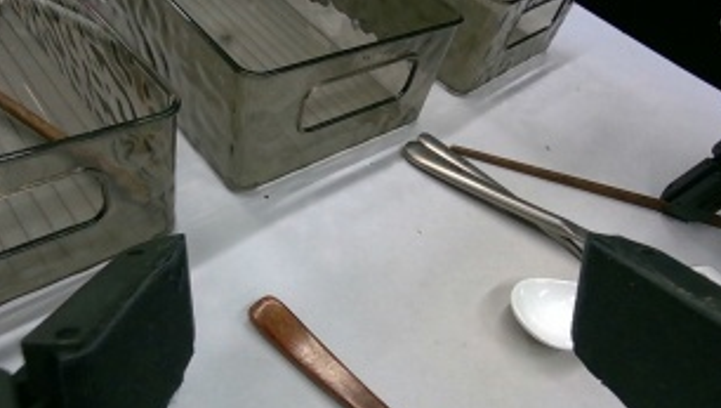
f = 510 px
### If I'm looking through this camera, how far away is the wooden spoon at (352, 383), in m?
0.212 meters

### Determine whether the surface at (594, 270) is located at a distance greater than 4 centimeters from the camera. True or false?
true

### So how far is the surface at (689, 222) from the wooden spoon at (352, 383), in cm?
27.9 centimeters

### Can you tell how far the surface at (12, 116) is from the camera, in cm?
26.5 centimeters

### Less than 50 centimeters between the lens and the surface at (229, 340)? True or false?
true

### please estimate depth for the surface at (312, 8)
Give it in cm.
39.8 centimeters

